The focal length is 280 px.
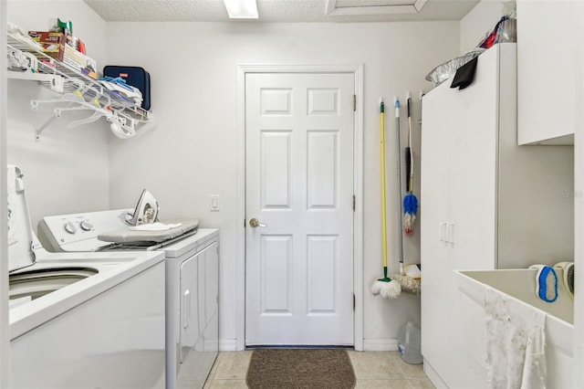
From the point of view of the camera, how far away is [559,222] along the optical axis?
1.19m

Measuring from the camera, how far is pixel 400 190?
2.11m

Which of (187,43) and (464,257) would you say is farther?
(187,43)

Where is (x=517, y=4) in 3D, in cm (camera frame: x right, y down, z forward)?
(95, -80, 117)

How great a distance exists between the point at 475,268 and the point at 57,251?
6.67ft

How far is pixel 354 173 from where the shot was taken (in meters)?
2.13

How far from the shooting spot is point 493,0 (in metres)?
1.78

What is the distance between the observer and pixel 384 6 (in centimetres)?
195

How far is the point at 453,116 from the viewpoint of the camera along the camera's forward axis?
1512 millimetres

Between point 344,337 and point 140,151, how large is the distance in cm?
213

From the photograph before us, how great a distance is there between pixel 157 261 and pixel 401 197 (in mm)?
1703

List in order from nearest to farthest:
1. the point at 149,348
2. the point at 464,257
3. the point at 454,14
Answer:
the point at 149,348 < the point at 464,257 < the point at 454,14

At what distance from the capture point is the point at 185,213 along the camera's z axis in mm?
2148

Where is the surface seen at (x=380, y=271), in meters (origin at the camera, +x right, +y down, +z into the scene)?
(0.68, 0.59, 2.11)

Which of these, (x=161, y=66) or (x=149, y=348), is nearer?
(x=149, y=348)

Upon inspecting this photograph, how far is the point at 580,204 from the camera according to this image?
0.44m

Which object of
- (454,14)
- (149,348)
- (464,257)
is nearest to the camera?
(149,348)

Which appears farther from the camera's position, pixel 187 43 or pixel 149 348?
pixel 187 43

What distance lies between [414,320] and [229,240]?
1551 mm

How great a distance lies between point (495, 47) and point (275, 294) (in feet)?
6.51

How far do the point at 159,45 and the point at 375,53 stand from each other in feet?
5.43

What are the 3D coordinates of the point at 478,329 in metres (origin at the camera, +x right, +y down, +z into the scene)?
(0.68, 0.49, 1.01)

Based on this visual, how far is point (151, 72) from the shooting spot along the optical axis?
212 cm
